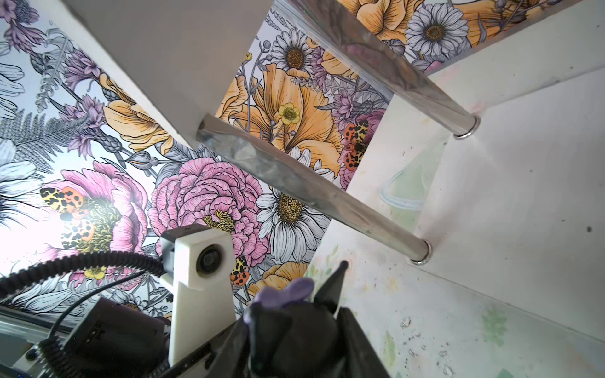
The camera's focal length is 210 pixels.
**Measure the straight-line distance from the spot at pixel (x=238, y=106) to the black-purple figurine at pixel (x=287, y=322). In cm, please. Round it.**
Roughly 62 centimeters in a straight line.

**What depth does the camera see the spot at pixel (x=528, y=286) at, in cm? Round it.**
16 centimeters, roughly.

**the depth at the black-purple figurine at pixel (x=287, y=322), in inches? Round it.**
Roughly 3 inches from the viewpoint.

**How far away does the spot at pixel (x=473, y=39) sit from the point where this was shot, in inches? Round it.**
Approximately 17 inches.

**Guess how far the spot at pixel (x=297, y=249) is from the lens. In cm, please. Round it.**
70 centimeters.

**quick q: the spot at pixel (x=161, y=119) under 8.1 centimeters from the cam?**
No.

